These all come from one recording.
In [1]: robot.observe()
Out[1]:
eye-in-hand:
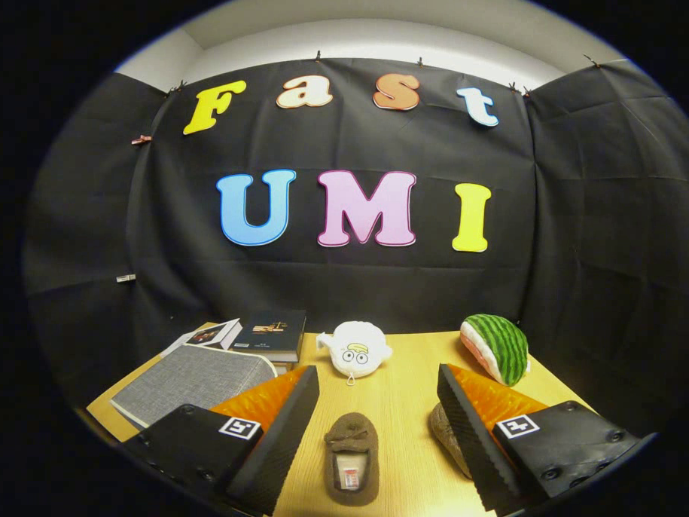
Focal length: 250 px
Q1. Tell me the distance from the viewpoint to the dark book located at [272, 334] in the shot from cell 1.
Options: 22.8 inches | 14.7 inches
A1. 22.8 inches

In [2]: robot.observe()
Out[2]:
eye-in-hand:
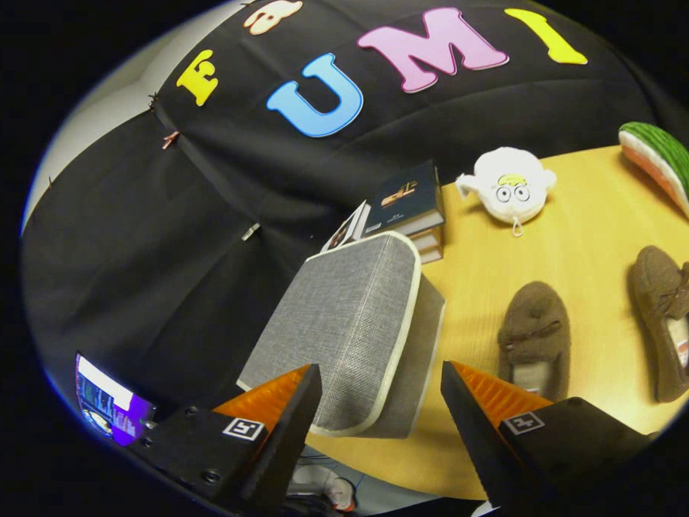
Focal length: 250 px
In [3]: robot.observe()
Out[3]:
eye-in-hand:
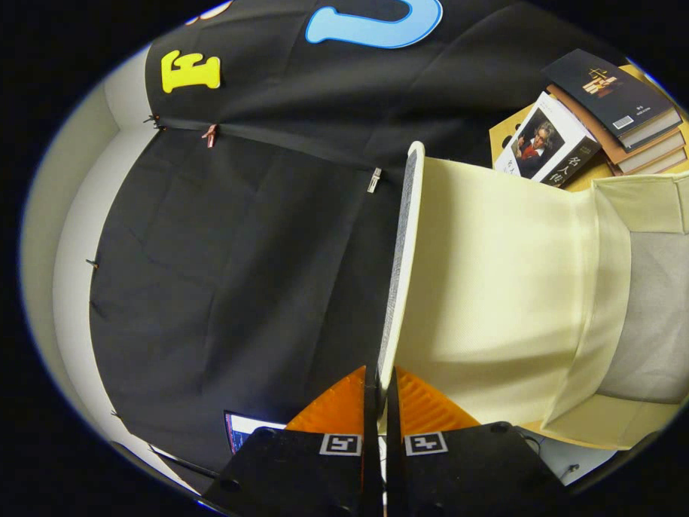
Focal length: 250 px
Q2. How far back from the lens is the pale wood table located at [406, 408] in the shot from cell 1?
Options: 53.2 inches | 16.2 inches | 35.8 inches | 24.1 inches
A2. 16.2 inches

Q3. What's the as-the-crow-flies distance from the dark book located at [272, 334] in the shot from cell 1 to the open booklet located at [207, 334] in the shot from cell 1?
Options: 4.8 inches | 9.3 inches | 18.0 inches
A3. 9.3 inches

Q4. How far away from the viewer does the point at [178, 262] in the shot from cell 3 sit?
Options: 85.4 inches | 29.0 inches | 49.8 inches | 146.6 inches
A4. 29.0 inches

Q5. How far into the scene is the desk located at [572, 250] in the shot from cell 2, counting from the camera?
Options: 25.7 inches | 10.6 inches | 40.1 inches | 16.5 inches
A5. 10.6 inches

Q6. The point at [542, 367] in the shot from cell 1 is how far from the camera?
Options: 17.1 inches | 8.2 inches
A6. 17.1 inches

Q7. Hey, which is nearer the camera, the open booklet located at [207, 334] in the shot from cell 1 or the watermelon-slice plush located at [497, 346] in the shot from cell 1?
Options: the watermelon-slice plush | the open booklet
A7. the watermelon-slice plush

